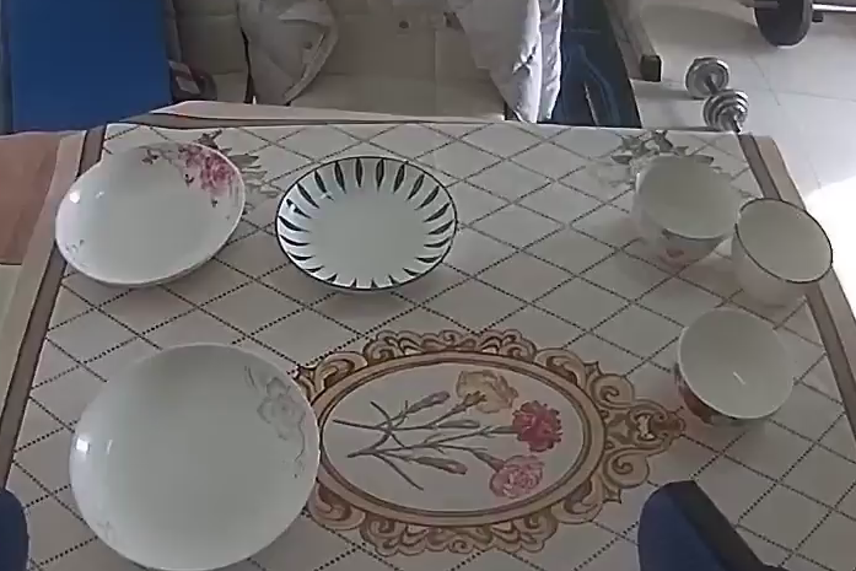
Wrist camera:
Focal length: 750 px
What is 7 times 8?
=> 7 times 8 is 56.
Width of the dark-striped plate located at (367, 222) please.
=> 18.6 cm
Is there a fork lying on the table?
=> No, there is no fork on the table.
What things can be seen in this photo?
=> There are three plates, three bowls or cups, a table with a patterned flowery cover, a pale padded seat with clothing on it, and some dumbbells on the floor.
Which of the dark-striped plate located at (367, 222) or the white plate located at (193, 456) is the shorter distance from the camera?
=> The white plate
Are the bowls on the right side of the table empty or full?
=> They look empty.
